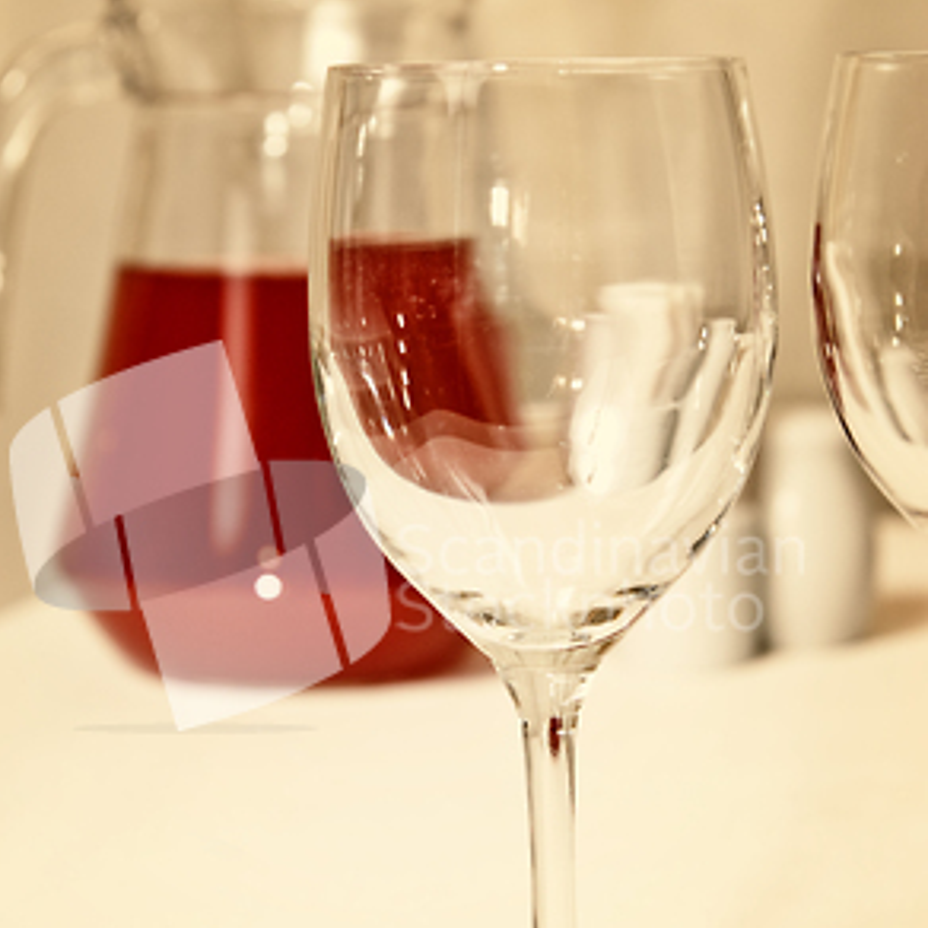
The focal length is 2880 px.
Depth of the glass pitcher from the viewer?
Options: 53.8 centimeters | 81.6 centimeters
81.6 centimeters
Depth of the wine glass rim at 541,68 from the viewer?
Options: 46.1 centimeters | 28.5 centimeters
46.1 centimeters
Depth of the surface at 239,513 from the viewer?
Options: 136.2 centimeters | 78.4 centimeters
78.4 centimeters
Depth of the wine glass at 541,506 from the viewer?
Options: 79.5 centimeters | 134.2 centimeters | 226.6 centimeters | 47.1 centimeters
47.1 centimeters
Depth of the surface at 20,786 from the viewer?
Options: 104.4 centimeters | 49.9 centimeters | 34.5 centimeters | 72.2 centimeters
72.2 centimeters
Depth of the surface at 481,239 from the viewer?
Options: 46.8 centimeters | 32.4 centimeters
46.8 centimeters
